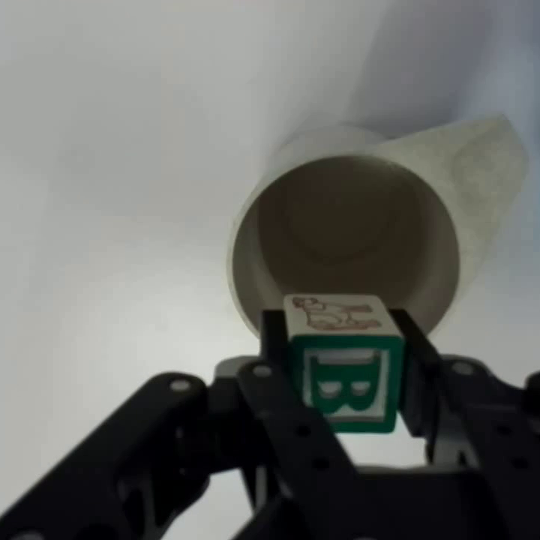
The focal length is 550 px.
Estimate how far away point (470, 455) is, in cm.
9.4
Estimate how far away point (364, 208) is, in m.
0.265
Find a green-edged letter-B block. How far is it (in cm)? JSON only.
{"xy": [349, 385], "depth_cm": 15.0}
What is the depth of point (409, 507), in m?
0.088
